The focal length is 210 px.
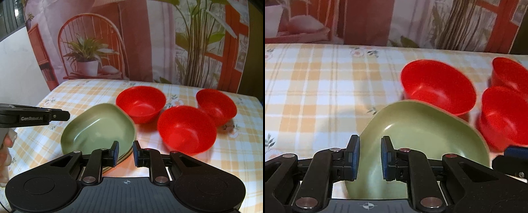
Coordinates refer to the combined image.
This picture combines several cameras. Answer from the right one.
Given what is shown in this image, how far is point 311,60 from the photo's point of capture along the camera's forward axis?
0.371 metres

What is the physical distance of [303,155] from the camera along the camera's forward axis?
0.245m

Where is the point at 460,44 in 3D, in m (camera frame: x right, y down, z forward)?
(0.189, -0.173, 0.574)

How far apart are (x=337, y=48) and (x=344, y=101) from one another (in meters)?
0.158

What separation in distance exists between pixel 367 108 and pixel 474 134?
0.163 m

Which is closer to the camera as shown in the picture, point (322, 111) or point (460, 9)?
point (322, 111)

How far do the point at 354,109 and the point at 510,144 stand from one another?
9.29 inches

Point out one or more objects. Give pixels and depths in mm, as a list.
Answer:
- table (274, 97): 293 mm
- green squarish plate (424, 140): 251 mm

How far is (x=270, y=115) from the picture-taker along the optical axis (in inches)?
10.62

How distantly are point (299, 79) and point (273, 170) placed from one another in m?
0.288

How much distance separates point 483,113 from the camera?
0.949ft

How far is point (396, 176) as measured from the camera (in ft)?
0.344

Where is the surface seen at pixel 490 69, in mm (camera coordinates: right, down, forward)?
(229, -85, 473)

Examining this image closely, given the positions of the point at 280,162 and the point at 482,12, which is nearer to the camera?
the point at 280,162

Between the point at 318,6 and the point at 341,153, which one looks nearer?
the point at 341,153

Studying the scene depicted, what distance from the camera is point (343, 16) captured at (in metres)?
0.470

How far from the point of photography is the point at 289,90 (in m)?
0.311

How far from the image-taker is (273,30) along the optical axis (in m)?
0.439
